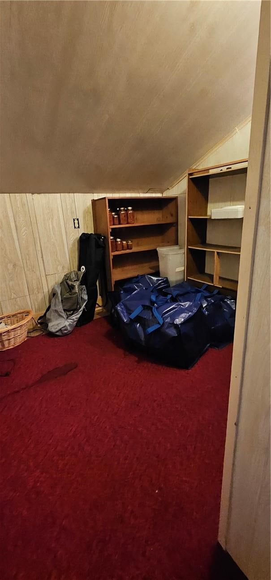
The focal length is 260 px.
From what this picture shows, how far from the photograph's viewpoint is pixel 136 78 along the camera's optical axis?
1640 mm

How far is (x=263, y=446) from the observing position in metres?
0.67

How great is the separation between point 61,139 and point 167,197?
4.45 ft

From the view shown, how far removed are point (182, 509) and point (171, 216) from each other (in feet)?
8.87

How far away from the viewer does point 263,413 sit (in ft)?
2.10

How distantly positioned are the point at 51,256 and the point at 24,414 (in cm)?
156

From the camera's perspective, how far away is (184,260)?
2.86m

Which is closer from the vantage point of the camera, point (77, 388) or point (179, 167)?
point (77, 388)

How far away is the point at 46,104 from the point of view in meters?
1.63

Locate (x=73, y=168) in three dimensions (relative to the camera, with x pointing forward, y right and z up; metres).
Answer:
(2.28, -0.54, 1.06)

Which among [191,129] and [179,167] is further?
[179,167]

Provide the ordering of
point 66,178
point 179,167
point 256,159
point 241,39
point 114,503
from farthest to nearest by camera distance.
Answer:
point 179,167
point 66,178
point 241,39
point 114,503
point 256,159

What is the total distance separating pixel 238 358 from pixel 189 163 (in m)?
2.58

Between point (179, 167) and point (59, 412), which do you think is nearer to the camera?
point (59, 412)

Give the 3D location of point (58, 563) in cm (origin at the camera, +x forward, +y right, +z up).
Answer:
(93, -27, -98)

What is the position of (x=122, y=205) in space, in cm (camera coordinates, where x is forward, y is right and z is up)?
(291, -15, 94)

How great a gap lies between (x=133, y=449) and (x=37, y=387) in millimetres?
829

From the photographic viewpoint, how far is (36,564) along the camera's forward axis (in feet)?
3.06

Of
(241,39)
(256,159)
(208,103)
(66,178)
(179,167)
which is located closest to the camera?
(256,159)

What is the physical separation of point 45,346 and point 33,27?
2080 millimetres

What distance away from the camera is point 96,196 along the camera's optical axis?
277cm

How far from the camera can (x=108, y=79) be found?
1.59 meters

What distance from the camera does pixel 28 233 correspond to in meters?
2.50
